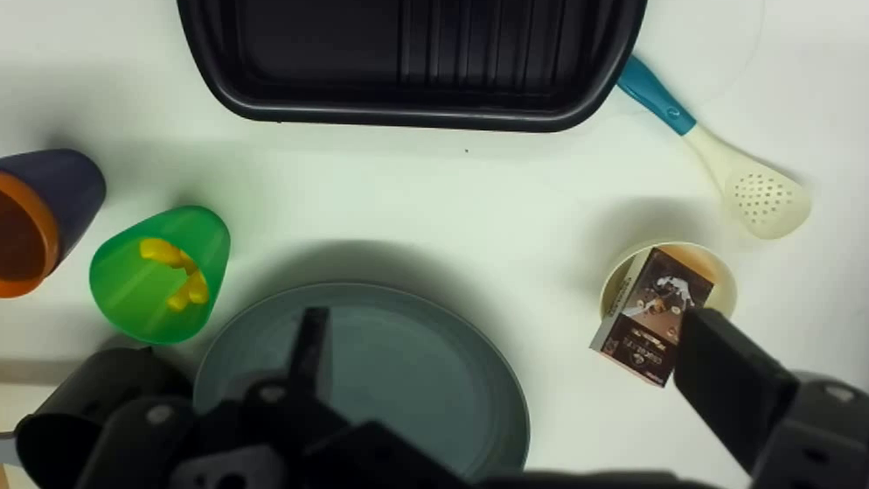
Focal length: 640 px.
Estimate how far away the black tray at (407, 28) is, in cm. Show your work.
True size ~ 25.3 cm
Edges: (184, 31), (637, 31)
Size in pixels = 637 - 184 = 453 px
Distance = focal length * true size / size in pixels = 640 * 25.3 / 453 = 35.7 cm
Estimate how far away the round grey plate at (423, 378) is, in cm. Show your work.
True size ~ 22.3 cm
Edges: (221, 331), (526, 407)
Size in pixels = sqrt((526 - 221)**2 + (407 - 331)**2) = 314 px
Distance = focal length * true size / size in pixels = 640 * 22.3 / 314 = 45.5 cm
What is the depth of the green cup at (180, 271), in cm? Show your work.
True size ~ 8.8 cm
Edges: (102, 311), (229, 247)
Size in pixels = sqrt((229 - 102)**2 + (311 - 247)**2) = 142 px
Distance = focal length * true size / size in pixels = 640 * 8.8 / 142 = 39.7 cm
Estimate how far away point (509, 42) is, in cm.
37.5
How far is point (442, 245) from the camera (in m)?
0.44
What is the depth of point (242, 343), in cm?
47.5
